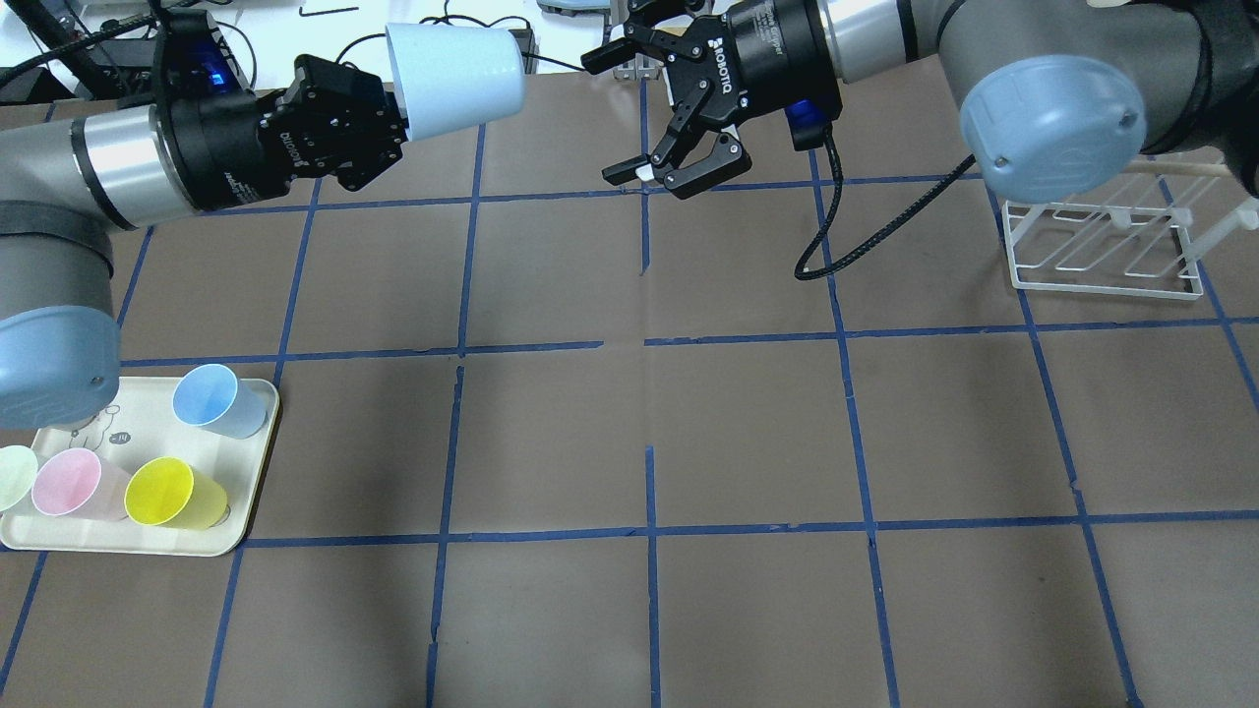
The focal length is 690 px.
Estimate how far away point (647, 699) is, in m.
0.715
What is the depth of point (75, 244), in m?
0.422
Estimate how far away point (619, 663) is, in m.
0.727
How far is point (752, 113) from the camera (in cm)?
46.9
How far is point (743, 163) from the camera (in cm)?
47.5
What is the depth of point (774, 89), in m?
0.451
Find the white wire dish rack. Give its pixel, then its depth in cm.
(1108, 246), 85.2 cm
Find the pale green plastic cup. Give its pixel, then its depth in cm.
(19, 470), 80.1 cm
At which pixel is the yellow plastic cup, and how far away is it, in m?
(162, 491), 0.796 m
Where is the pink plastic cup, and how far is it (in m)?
(76, 483), 0.804 m
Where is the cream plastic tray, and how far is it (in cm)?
(236, 465), 84.1 cm
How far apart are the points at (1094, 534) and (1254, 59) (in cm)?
58.7
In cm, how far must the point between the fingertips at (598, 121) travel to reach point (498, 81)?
8.2
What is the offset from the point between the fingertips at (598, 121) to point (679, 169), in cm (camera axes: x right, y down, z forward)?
5.8, 4.8, -4.2
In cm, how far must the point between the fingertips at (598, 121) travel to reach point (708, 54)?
9.6
